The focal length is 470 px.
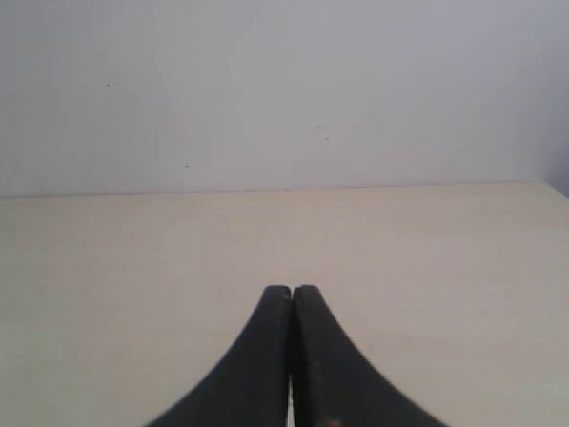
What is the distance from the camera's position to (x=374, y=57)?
0.603 metres

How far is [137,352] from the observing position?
0.416 meters

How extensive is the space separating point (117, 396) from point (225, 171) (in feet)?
1.232

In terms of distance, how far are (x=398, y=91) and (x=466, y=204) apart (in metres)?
0.186

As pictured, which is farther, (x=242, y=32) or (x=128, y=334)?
(x=242, y=32)

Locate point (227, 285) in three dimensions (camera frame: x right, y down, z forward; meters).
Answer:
(-0.060, 0.075, 0.498)

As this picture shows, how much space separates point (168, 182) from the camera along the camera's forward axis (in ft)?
2.280

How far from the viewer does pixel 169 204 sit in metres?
0.664

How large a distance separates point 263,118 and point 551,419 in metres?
0.464

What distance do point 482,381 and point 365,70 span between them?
398 mm

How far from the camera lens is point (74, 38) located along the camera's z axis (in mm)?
577

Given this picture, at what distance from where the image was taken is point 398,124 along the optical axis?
657 millimetres

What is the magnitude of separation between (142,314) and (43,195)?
34.5cm

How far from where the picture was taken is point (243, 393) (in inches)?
2.88

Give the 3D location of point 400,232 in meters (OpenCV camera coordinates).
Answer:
(0.146, 0.023, 0.591)

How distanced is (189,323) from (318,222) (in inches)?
9.20

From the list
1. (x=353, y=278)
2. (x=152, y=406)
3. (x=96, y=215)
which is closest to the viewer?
(x=152, y=406)

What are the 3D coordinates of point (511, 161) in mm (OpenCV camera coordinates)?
(339, -78, 700)

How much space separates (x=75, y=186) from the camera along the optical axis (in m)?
0.693

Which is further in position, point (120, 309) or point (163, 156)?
point (163, 156)

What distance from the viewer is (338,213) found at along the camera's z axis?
639mm

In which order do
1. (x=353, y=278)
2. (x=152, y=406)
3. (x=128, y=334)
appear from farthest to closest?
(x=353, y=278)
(x=128, y=334)
(x=152, y=406)

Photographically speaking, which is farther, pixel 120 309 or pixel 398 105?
pixel 398 105
